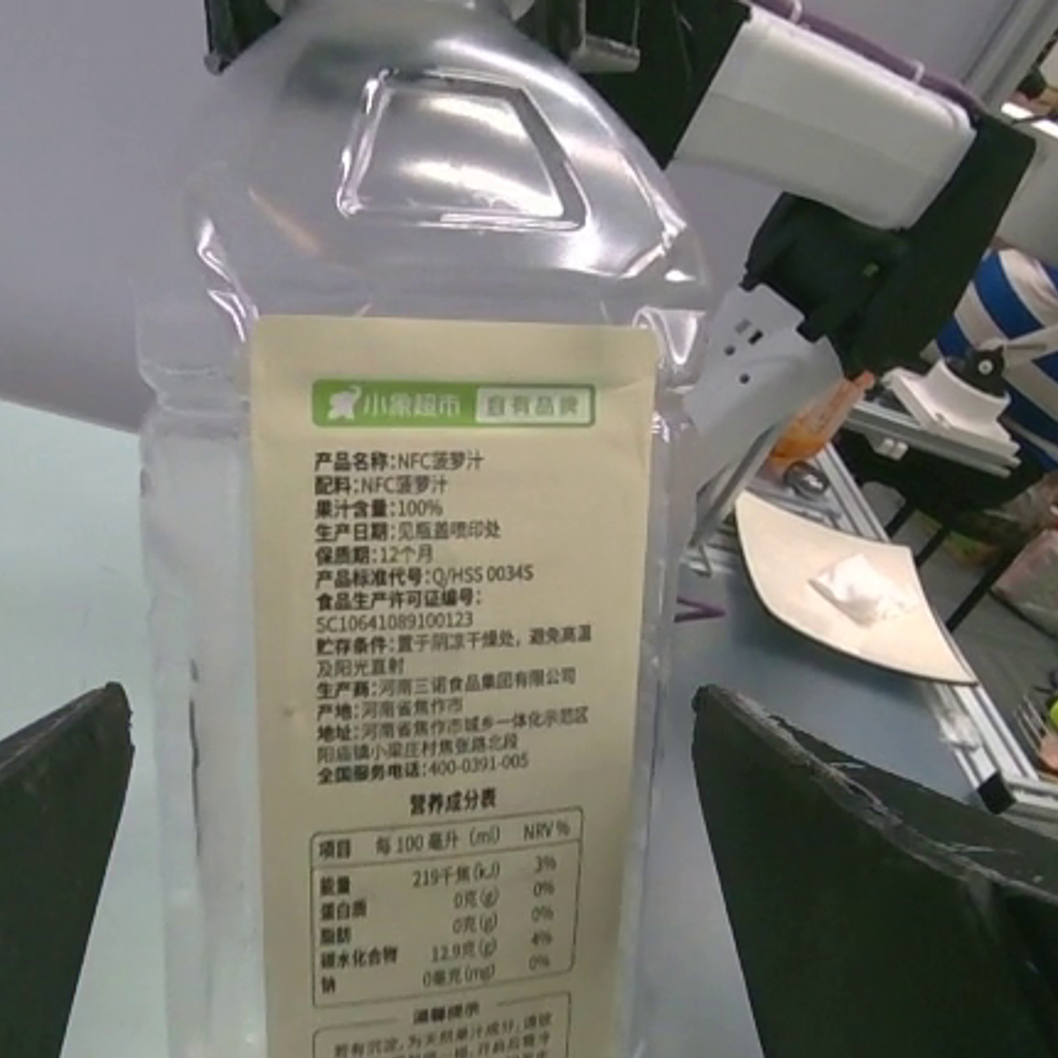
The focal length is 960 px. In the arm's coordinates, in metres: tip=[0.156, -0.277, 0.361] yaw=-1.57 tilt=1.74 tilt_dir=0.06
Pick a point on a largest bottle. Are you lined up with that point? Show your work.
Largest bottle: pixel (397, 158)
Spot straight below the gripper: (407, 712)
Error right in the picture ≈ -0.024 m
Error up in the picture ≈ 0.014 m
Picture right, in the arm's axes = (cos(yaw), sin(yaw)) = (cos(-1.57), sin(-1.57)) = (0.001, -1.000)
Picture up, in the arm's axes = (-sin(yaw), cos(yaw)) = (1.000, 0.001)
Move = error right * picture right + error up * picture up = -0.024 * (0.001, -1.000) + 0.014 * (1.000, 0.001) = (0.014, 0.024) m
New position = tip + move = (0.156, -0.277) + (0.014, 0.024) = (0.170, -0.253) m
Distance to move = sqrt(0.014^2 + 0.024^2) = 0.028 m
Lined up (within 0.02 m)? 0.028 >= 0.02, so no
